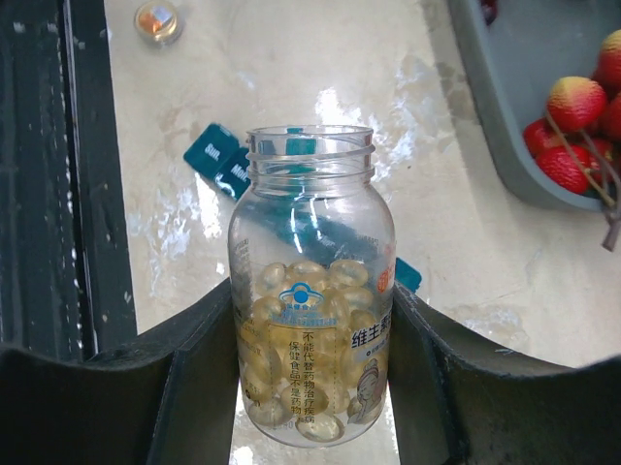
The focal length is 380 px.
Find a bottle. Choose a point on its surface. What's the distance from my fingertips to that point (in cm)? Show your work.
Where the fingertips would meet: at (314, 284), depth: about 14.9 cm
Bottle: at (311, 230), depth: about 9.8 cm
Forward = object depth - fingertip depth = 9.8 - 14.9 = -5.1 cm
Right of the fingertips: about 0.0 cm
Down from the fingertips: about -2.0 cm
Total distance = sqrt(forward^2 + right^2 + down^2) = sqrt((-5.1)^2 + 0.0^2 + (-2.0)^2) = 5.5 cm
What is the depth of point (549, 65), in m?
0.335
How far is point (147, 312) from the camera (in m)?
0.297
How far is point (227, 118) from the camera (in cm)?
32.9
